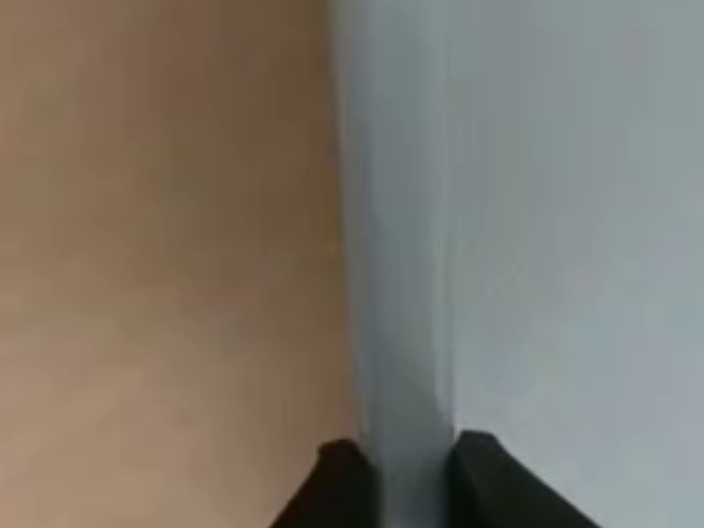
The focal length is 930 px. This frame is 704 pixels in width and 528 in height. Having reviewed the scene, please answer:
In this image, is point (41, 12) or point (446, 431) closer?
point (41, 12)

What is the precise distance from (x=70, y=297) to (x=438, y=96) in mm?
54

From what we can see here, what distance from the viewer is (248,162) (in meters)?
0.121

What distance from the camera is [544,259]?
13.5 cm

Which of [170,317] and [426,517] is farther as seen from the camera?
[170,317]

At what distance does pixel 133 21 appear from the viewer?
0.109 m

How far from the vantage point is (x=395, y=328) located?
130mm

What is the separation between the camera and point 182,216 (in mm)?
120

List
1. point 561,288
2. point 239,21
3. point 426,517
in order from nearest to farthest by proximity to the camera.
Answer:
point 426,517 → point 239,21 → point 561,288

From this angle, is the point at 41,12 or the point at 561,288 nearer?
the point at 41,12

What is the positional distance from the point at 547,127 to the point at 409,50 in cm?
2.3

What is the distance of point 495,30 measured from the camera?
0.124 meters

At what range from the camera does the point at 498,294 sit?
135 millimetres

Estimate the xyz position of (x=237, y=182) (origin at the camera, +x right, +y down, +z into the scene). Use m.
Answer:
(-0.015, -0.010, 0.121)

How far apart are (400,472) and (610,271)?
46 mm

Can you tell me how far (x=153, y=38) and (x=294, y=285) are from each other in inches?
1.50

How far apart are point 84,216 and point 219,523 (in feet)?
0.176

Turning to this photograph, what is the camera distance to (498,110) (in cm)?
12.7

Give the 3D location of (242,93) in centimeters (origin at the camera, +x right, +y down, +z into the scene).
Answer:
(-1.4, -2.1, 11.7)

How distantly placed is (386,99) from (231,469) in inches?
2.29

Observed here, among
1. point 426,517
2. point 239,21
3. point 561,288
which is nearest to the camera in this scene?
point 426,517

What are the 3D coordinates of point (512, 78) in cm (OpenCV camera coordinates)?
(2.1, -2.4, 12.7)

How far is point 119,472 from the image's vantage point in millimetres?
131
